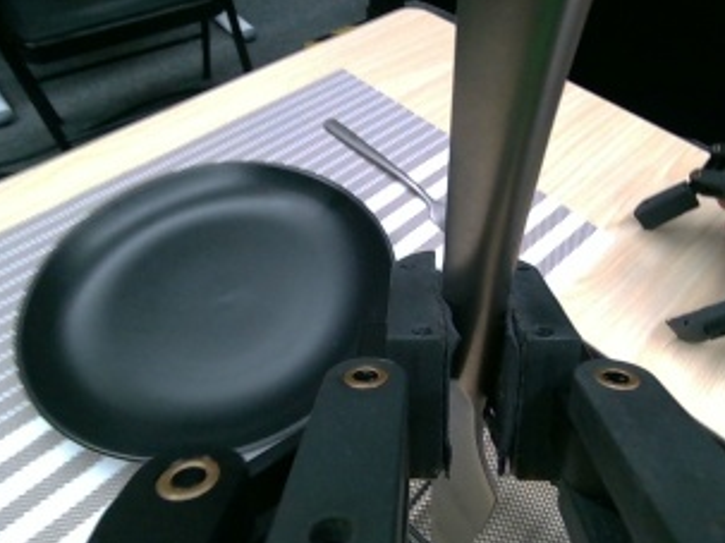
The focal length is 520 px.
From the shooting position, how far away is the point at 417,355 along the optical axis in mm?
76

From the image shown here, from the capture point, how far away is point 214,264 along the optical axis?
0.344 m

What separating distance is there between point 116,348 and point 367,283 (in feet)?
0.482

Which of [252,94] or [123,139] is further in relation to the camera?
[252,94]

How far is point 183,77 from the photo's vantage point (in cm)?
163.6

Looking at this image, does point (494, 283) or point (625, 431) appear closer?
point (625, 431)

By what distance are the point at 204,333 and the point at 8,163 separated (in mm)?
1406

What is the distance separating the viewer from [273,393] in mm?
286

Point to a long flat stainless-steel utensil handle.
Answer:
(498, 166)

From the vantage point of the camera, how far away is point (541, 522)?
0.244 metres

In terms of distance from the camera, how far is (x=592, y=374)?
0.068 metres

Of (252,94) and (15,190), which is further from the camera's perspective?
(252,94)

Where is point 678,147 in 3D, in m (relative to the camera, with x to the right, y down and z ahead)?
(0.269, -0.106, 0.415)

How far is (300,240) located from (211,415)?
4.92 inches

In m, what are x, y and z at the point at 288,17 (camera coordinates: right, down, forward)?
(-0.255, -0.891, 1.858)

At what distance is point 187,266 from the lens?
1.127 ft

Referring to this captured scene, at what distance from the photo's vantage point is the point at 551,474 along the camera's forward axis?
8.1cm

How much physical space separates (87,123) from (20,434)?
1.436 m
